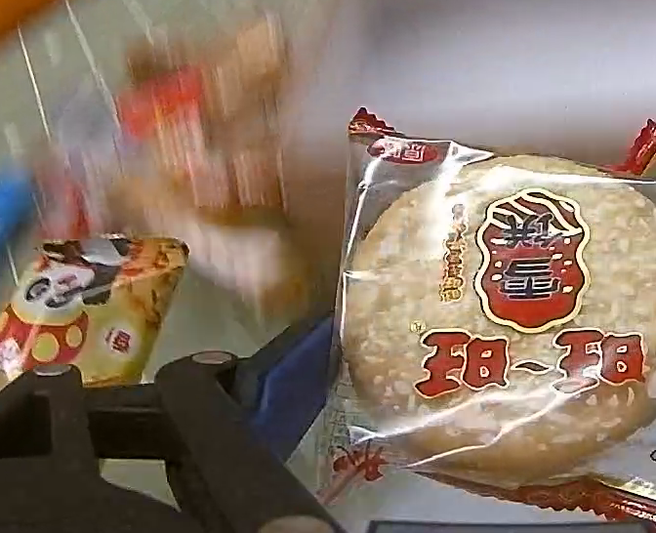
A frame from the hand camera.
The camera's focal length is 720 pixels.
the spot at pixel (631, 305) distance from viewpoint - 11.1 centimetres.
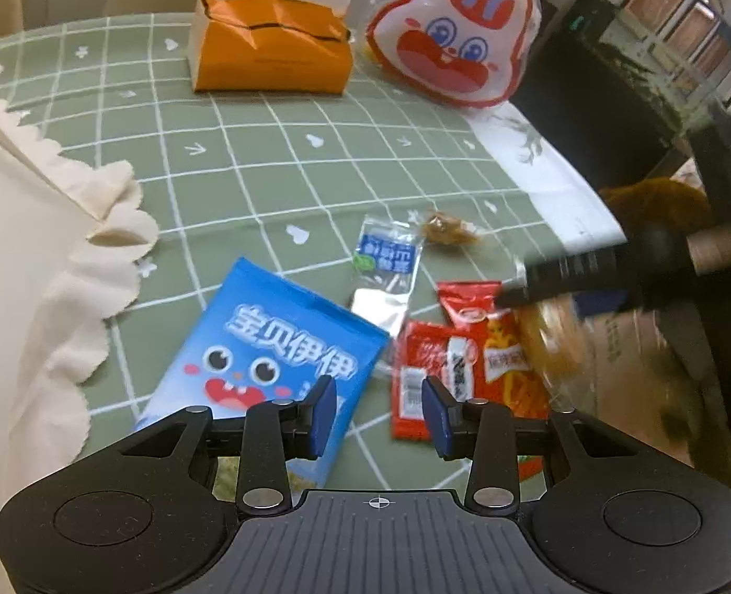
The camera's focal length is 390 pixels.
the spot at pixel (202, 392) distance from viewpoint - 15.9 centimetres.
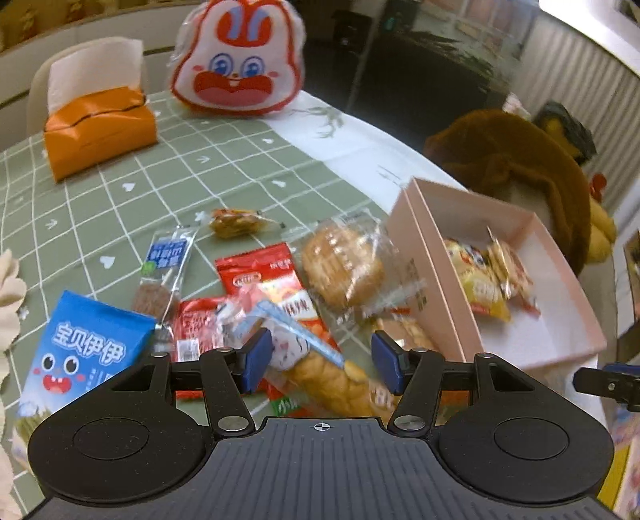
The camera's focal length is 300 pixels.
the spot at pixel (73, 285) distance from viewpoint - 18.9 centimetres.
